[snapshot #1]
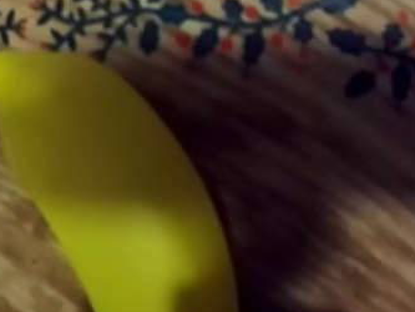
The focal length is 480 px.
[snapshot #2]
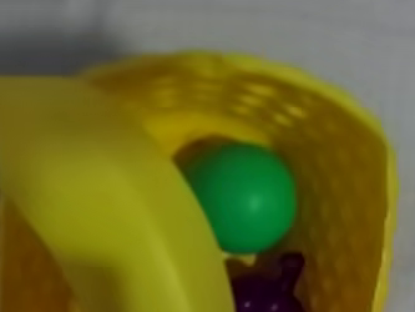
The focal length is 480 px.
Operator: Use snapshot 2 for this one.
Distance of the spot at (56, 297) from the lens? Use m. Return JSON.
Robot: {"estimate_m": 0.256}
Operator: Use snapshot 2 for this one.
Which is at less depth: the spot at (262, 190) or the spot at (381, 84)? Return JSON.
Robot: {"estimate": "spot at (262, 190)"}
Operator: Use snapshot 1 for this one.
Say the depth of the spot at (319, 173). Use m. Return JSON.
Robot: {"estimate_m": 0.122}
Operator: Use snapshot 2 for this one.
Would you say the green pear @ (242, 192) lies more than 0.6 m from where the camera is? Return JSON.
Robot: {"estimate": false}
